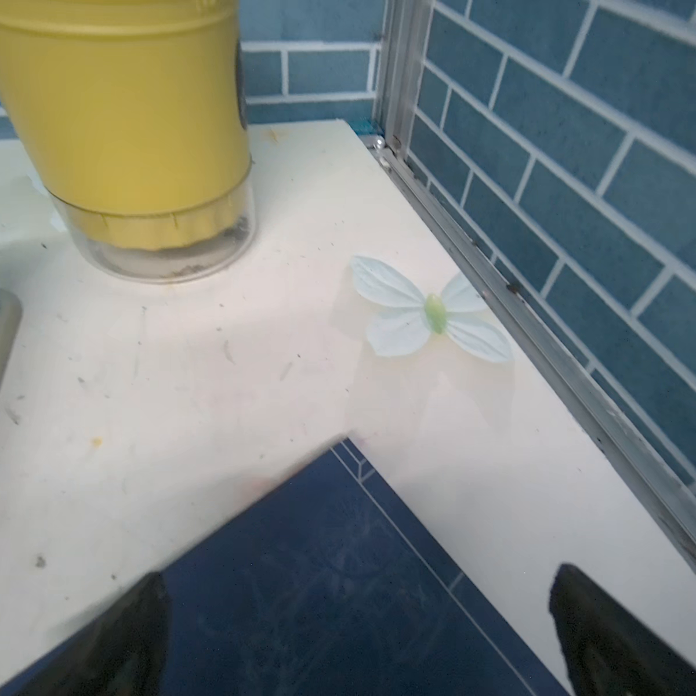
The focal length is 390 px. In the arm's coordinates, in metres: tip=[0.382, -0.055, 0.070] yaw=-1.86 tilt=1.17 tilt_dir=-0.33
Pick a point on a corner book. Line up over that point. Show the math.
Corner book: at (329, 572)
Spot straight below the gripper: (336, 617)
Error right in the picture ≈ -0.002 m
Error up in the picture ≈ 0.013 m
Picture right, in the arm's axes = (cos(yaw), sin(yaw)) = (cos(-1.86), sin(-1.86)) = (-0.285, -0.958)
Picture up, in the arm's axes = (-sin(yaw), cos(yaw)) = (0.958, -0.285)
Move = error right * picture right + error up * picture up = -0.002 * (-0.285, -0.958) + 0.013 * (0.958, -0.285) = (0.013, -0.002) m
Target = tip + move = (0.382, -0.055) + (0.013, -0.002) = (0.395, -0.057) m
Distance to move = sqrt(0.013^2 + (-0.002)^2) = 0.013 m
Already lined up (within 0.02 m)? 0.013 < 0.02, so yes
